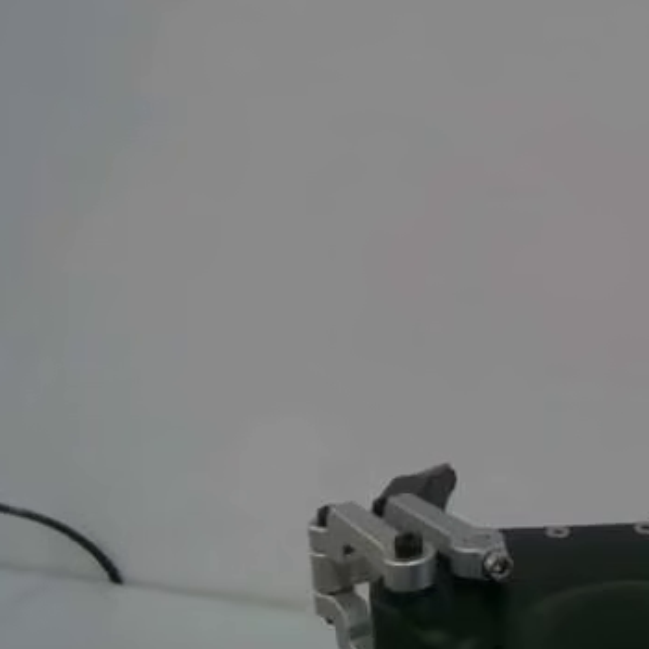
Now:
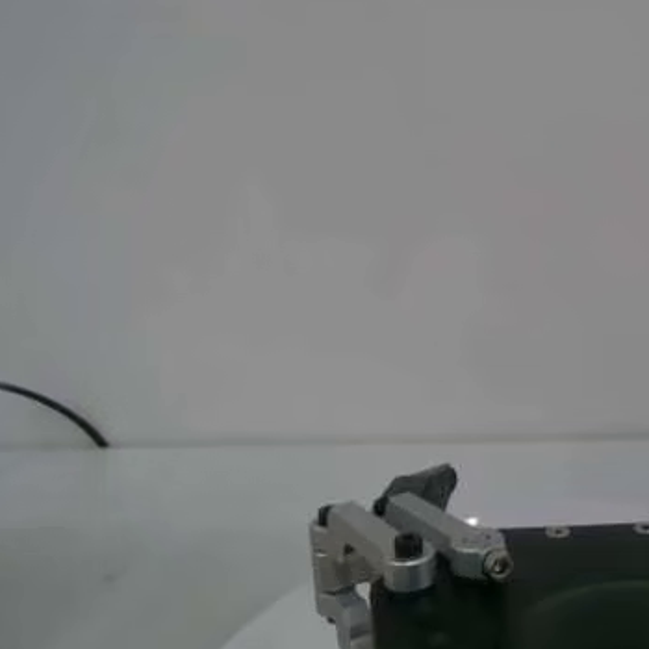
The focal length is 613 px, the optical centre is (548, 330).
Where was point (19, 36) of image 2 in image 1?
[86, 173]
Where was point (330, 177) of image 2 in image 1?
[384, 344]
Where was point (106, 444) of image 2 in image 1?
[120, 580]
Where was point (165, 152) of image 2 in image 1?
[215, 300]
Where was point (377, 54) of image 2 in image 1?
[448, 225]
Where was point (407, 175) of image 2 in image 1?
[466, 352]
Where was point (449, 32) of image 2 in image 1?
[529, 210]
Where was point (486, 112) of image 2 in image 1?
[561, 296]
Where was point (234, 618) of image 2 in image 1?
out of view
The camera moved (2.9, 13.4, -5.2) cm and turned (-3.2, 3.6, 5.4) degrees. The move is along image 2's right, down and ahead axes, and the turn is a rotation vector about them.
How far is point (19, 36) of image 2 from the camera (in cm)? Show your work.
In image 1: (86, 173)
Lens distortion: too large to triangulate
Depth by eye ≈ 52.2 cm
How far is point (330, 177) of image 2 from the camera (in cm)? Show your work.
In image 1: (384, 344)
Lens distortion: small
With the camera's turn undone = (384, 344) rotated by (3.2, -3.6, -5.4) degrees = (343, 327)
Shift in y = 327 - 177 = 150 px
Pixels from centre = 327 - 330 = -3 px
Depth = (focal length × move down - pixels from centre × move ahead) / shift = (613 × 13.4 - (-3) × (-5.2)) / 150 = (8214.2 - 15.6) / 150 = 8198.6 / 150 = 54.7 cm
